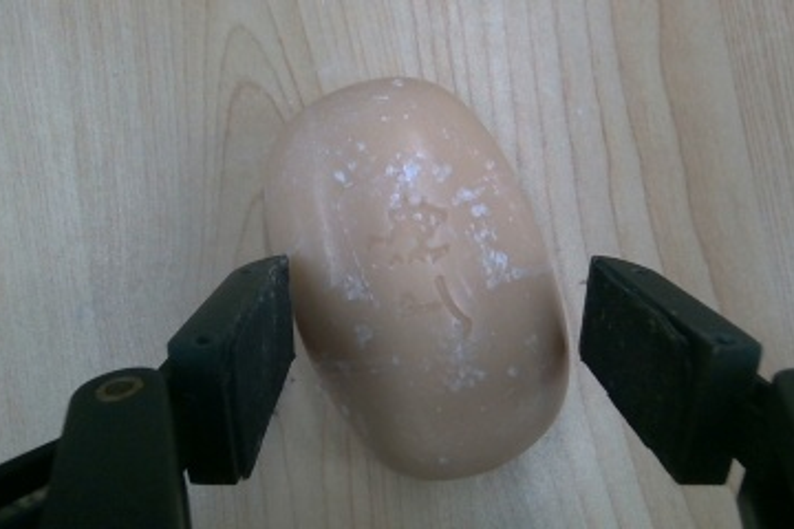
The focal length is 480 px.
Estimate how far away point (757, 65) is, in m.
0.131
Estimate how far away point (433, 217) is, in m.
0.097
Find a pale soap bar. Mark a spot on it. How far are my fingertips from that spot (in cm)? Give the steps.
Where the fingertips would meet: at (438, 292), depth ≈ 11.2 cm
Pale soap bar: at (420, 274), depth ≈ 9.7 cm
Ahead = object depth - fingertip depth = 9.7 - 11.2 = -1.5 cm
Right of the fingertips ≈ -0.5 cm
Down from the fingertips ≈ -0.4 cm
Distance = sqrt(ahead^2 + right^2 + down^2) = sqrt((-1.5)^2 + (-0.5)^2 + (-0.4)^2) = 1.6 cm
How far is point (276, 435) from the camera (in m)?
0.121
